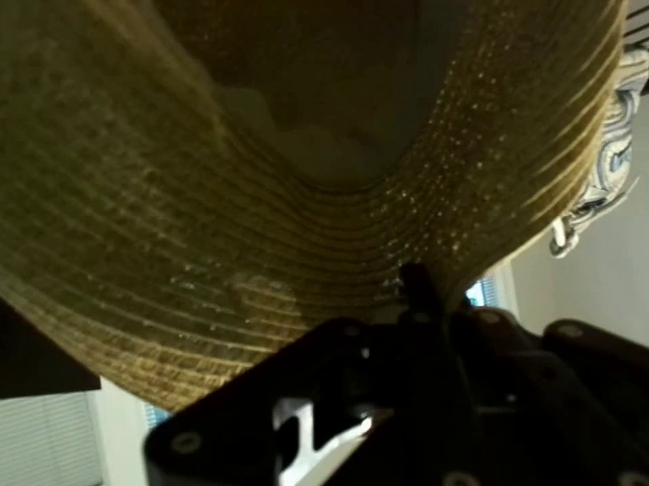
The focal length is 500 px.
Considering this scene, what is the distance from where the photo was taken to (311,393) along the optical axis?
0.103 meters

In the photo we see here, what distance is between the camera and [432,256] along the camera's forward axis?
15.5 cm

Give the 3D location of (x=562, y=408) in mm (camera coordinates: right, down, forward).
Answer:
(42, 29, 87)

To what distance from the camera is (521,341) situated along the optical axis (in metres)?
0.117

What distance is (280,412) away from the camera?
9.5cm

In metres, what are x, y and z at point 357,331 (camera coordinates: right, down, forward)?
(0.008, 0.021, 0.120)

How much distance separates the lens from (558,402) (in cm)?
8.8

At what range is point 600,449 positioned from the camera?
75mm

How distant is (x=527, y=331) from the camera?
12.3cm

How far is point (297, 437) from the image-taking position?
4.04 inches

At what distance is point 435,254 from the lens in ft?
0.506
